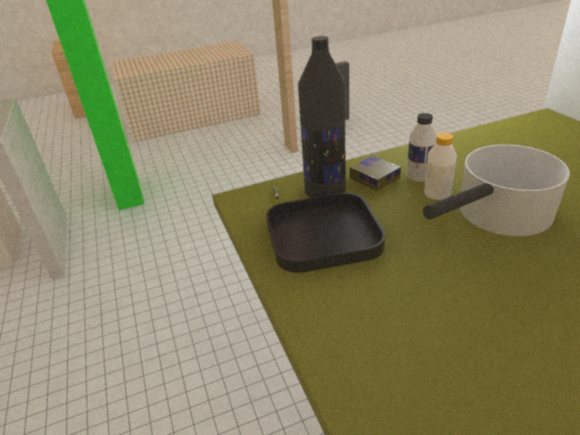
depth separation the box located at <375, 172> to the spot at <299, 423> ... 9.1 inches
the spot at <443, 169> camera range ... 34.4 inches
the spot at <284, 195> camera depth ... 38.2 inches
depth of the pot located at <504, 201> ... 30.4 inches
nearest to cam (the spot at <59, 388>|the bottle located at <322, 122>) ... the bottle located at <322, 122>
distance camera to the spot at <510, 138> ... 43.6 inches
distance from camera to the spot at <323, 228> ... 33.8 inches
